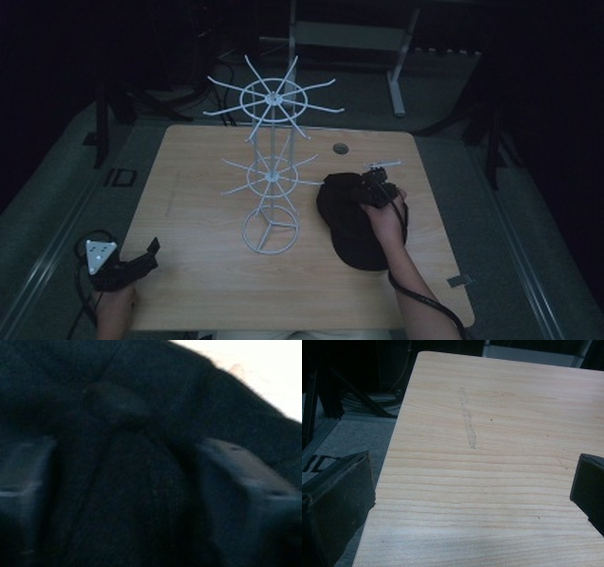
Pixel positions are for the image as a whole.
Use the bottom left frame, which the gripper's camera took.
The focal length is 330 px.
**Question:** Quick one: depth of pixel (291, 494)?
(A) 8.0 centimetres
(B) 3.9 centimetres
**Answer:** A

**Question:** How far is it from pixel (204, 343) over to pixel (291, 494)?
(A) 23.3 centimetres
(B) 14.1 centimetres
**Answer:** B

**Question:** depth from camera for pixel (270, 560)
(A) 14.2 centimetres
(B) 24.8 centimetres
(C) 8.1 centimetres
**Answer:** C

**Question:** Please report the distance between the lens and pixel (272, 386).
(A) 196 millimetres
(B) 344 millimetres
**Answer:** A

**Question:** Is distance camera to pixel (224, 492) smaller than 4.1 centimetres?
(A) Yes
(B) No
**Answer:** B

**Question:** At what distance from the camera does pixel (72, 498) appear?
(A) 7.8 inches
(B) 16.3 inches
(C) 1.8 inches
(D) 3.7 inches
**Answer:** D

